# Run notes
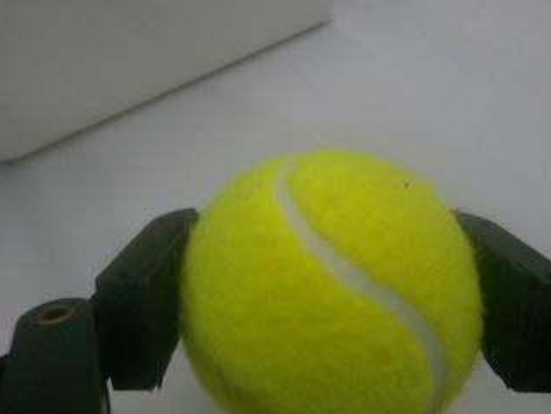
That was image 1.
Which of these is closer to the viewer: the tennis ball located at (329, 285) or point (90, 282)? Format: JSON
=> {"answer": "tennis ball located at (329, 285)"}
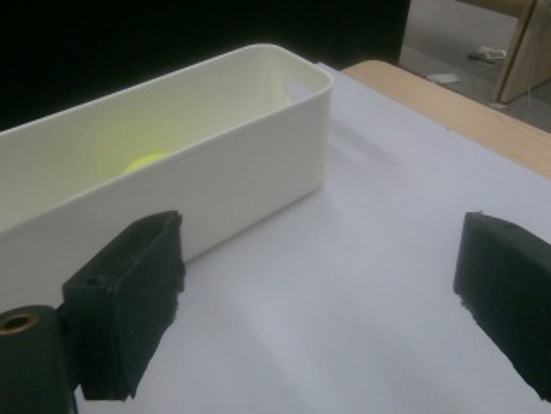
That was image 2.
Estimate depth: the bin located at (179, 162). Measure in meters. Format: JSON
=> {"answer_m": 0.214}
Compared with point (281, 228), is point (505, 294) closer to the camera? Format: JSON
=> {"answer": true}
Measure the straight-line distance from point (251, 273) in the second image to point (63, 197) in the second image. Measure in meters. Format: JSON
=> {"answer_m": 0.150}
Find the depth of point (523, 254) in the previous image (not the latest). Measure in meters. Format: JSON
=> {"answer_m": 0.073}
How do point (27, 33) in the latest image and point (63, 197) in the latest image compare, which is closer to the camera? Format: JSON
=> {"answer": "point (63, 197) in the latest image"}
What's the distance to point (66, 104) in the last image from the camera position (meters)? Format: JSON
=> {"answer_m": 1.052}
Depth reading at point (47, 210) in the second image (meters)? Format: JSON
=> {"answer_m": 0.185}
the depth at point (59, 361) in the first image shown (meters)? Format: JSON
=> {"answer_m": 0.052}
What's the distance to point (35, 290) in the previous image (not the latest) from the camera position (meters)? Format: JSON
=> {"answer_m": 0.165}
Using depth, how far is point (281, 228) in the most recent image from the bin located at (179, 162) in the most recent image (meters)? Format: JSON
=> {"answer_m": 0.105}
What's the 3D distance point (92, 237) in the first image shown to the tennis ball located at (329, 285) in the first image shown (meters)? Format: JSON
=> {"answer_m": 0.159}
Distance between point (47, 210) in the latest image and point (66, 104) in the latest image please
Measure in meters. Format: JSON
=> {"answer_m": 1.028}
